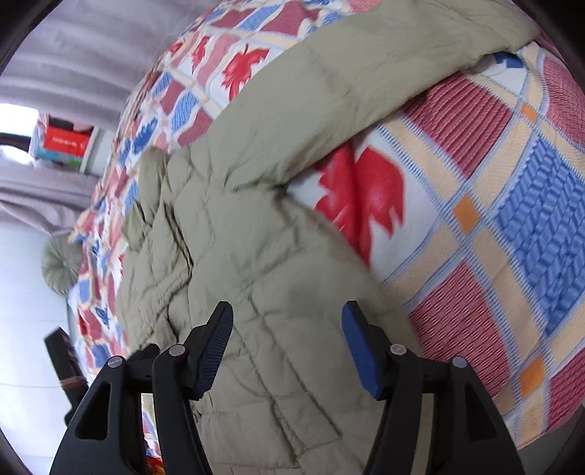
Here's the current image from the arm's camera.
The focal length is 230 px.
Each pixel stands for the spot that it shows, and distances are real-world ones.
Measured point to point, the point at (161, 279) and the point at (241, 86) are 32.1cm apart.
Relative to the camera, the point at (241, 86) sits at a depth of 26.3cm.
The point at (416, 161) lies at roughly 13.0cm from the camera.
